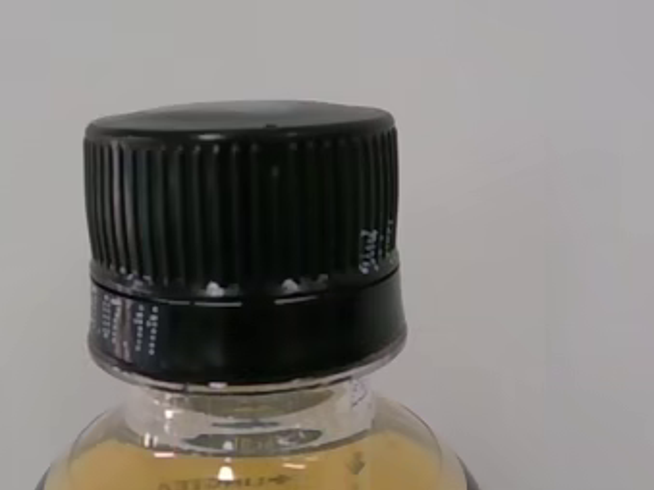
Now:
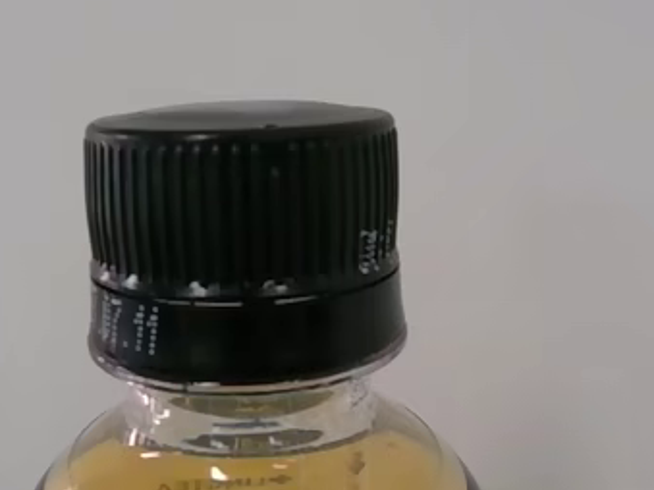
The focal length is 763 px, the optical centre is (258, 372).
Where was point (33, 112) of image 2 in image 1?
out of view
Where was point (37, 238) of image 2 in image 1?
out of view
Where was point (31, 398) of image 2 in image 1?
out of view
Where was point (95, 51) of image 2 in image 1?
out of view
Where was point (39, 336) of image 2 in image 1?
out of view
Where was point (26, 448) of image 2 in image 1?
out of view
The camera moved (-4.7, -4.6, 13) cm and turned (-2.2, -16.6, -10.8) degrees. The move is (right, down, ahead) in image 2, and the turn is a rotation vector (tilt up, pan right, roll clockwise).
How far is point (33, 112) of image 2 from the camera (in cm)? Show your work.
In image 1: out of view, so can't triangulate
Depth by eye ≈ 30.7 cm
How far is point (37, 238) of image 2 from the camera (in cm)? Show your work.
In image 1: out of view, so can't triangulate
Depth by eye ≈ 33.7 cm
